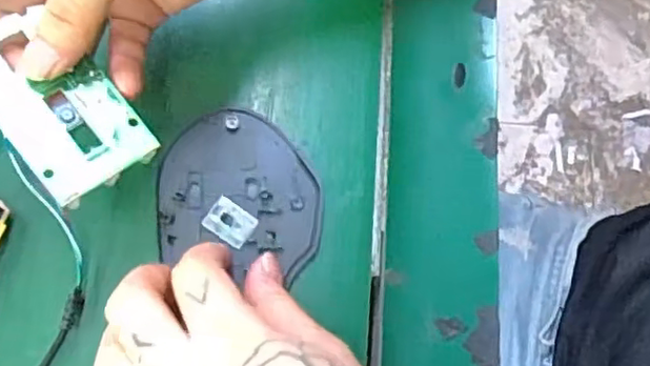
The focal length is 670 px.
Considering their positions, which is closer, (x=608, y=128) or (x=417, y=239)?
(x=417, y=239)

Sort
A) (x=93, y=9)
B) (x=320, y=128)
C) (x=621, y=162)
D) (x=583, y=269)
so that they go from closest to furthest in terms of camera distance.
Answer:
(x=93, y=9), (x=320, y=128), (x=583, y=269), (x=621, y=162)

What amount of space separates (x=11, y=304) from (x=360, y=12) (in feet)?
0.721

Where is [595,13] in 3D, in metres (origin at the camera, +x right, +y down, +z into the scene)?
(0.485, -0.304, 1.217)

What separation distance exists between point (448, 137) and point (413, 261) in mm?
62

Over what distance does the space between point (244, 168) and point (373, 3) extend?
11.5 centimetres

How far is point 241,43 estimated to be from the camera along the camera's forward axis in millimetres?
339

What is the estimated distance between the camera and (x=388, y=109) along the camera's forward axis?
1.074 ft

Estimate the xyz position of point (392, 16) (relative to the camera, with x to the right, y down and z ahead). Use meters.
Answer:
(0.034, -0.083, 0.336)

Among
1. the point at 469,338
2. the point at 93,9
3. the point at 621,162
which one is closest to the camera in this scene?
the point at 93,9

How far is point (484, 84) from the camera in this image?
0.325 m

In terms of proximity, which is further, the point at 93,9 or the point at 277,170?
the point at 277,170

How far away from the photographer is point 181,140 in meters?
0.310

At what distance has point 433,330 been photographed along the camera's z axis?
0.285 m

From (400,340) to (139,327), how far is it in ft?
0.372

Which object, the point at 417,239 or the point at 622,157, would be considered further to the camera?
the point at 622,157

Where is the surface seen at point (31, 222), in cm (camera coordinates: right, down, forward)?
(-13.3, 1.8, 29.8)

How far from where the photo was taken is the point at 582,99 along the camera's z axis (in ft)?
3.848

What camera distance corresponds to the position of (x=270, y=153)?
309 millimetres

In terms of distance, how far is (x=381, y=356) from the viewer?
0.925ft

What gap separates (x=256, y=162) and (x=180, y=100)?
0.049 m

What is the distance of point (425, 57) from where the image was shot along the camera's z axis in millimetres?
331

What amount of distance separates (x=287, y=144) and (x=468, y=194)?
0.282ft
